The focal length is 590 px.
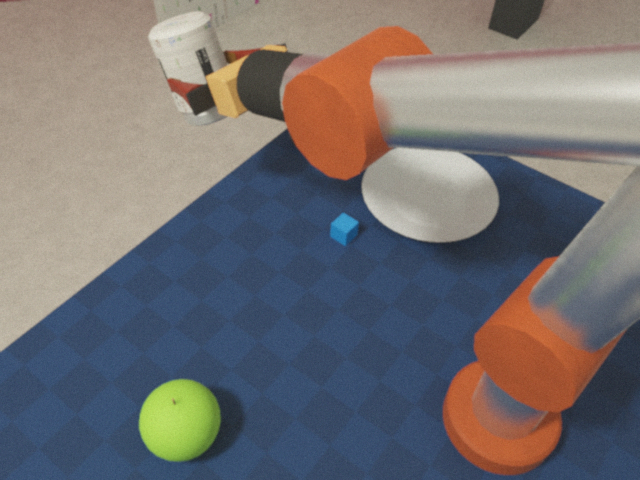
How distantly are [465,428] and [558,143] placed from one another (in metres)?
0.363

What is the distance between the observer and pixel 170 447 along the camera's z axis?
1.895 ft

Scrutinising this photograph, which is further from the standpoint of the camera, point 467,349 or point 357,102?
point 467,349

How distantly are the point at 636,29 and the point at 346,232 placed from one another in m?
2.726

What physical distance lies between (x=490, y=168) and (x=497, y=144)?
1.836ft

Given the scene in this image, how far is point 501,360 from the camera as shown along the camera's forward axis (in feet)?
1.661

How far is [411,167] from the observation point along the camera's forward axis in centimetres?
91.5

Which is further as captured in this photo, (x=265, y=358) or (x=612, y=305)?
(x=265, y=358)

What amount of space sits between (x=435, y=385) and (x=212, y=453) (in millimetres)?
261

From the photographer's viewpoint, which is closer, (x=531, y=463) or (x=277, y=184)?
(x=531, y=463)

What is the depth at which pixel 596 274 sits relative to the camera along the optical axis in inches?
15.84

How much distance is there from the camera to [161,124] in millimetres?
2308

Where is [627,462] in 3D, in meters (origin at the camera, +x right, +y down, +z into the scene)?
(0.329, 0.238, 0.635)

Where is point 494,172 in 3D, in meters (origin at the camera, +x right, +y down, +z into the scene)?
(0.271, -0.105, 0.923)

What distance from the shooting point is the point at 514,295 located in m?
0.513

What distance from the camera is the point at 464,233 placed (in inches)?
32.13

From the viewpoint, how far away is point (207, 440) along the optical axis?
0.594 m
